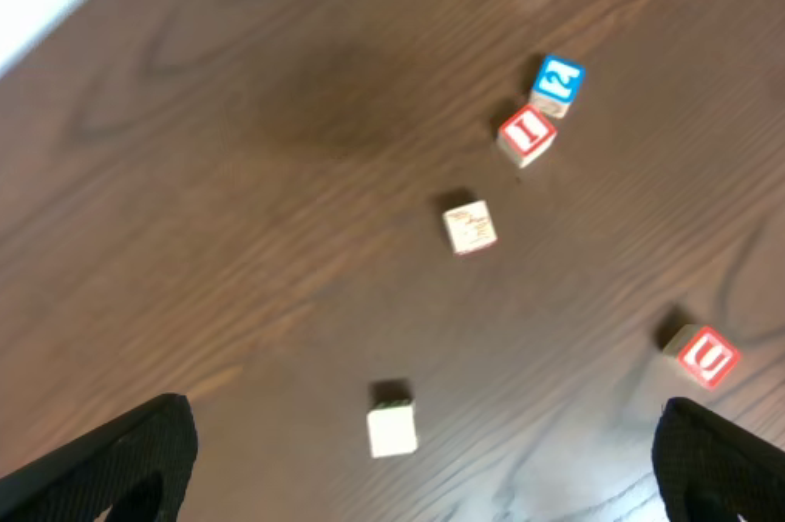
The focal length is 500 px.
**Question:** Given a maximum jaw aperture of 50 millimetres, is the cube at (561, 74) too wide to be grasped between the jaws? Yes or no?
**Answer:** no

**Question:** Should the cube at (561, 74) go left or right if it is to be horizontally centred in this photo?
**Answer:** left

